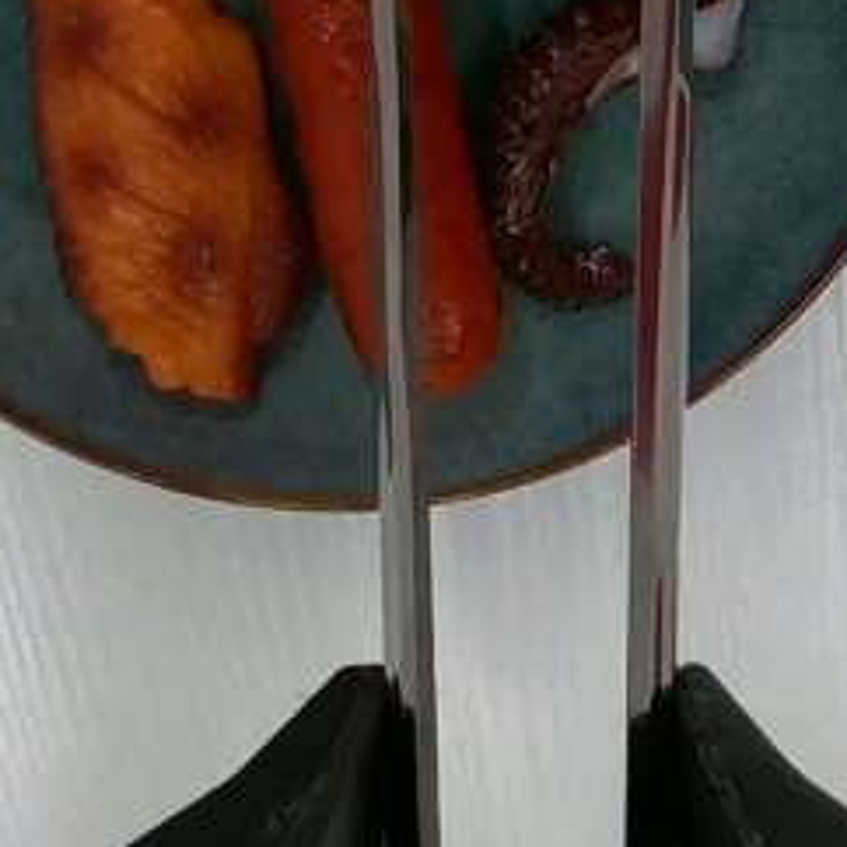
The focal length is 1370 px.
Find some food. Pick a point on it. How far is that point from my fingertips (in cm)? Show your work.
Where the fingertips would meet: pixel (523, 700), depth ≈ 14.9 cm
Food: pixel (173, 215), depth ≈ 21.8 cm
Ahead = object depth - fingertip depth = 21.8 - 14.9 = 6.9 cm
Right of the fingertips ≈ -5.6 cm
Down from the fingertips ≈ -6.8 cm
Straight-line distance = √(ahead² + right² + down²) = √(6.9² + (-5.6)² + (-6.8)²) = 11.2 cm
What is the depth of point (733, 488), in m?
0.263
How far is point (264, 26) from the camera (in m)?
0.228
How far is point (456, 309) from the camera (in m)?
0.219
